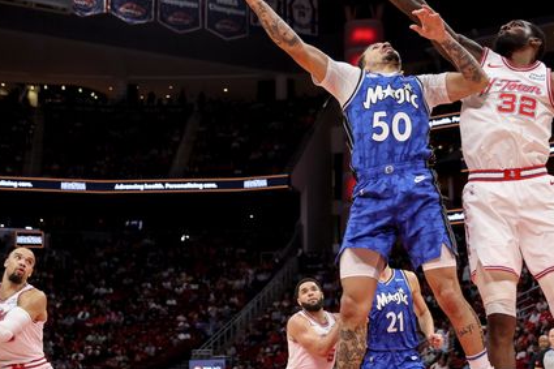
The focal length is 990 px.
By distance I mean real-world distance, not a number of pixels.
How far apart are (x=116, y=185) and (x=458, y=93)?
33.9 m

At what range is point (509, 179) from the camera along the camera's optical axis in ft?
17.8

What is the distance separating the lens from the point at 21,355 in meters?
6.98

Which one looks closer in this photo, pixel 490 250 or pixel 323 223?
pixel 490 250

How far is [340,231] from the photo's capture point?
127ft

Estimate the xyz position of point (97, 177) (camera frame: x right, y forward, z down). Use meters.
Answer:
(-6.97, 38.99, -0.24)

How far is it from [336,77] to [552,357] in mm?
8335

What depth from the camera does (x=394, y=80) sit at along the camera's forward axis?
5822 mm

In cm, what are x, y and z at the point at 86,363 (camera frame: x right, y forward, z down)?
(-647, 3383, 608)

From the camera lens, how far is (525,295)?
2735cm

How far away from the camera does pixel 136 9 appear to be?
3007cm

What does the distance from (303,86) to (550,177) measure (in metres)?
38.0

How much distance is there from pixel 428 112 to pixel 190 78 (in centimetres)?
3771

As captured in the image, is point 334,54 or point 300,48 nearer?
point 300,48

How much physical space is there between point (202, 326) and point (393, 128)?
30.7 meters

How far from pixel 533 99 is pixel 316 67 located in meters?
1.26

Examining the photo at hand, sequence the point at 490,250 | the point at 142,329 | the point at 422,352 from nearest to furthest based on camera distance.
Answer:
1. the point at 490,250
2. the point at 422,352
3. the point at 142,329

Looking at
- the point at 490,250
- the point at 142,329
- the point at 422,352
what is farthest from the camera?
the point at 142,329

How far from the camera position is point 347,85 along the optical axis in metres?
5.83

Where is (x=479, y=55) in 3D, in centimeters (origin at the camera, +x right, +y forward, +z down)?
(126, 618, -81)

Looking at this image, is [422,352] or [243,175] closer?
[422,352]

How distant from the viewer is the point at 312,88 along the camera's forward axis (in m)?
43.7

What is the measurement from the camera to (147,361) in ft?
113
